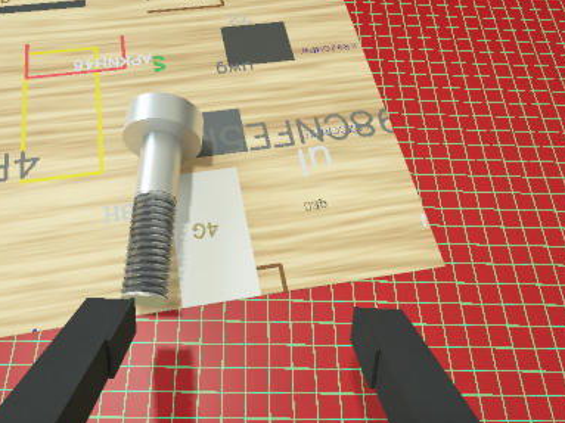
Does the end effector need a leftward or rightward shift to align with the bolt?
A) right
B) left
B) left
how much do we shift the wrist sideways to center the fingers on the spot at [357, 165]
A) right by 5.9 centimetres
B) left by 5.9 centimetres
A) right by 5.9 centimetres
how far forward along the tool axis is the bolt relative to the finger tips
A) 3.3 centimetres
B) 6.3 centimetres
B) 6.3 centimetres
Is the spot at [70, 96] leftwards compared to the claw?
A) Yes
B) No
A) Yes
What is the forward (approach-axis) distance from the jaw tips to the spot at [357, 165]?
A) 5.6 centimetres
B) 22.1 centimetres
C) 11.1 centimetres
C) 11.1 centimetres
